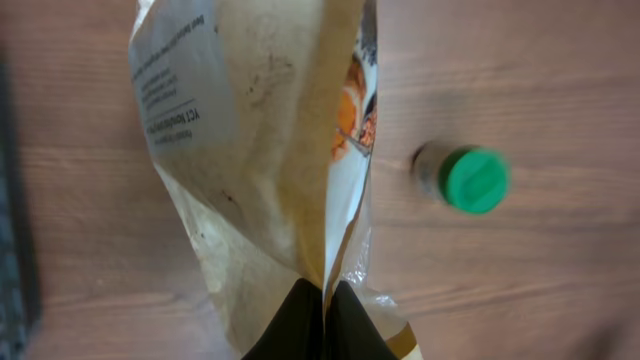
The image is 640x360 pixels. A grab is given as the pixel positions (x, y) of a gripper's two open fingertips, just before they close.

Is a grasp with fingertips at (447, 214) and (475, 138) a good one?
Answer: Yes

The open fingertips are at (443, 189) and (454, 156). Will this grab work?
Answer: No

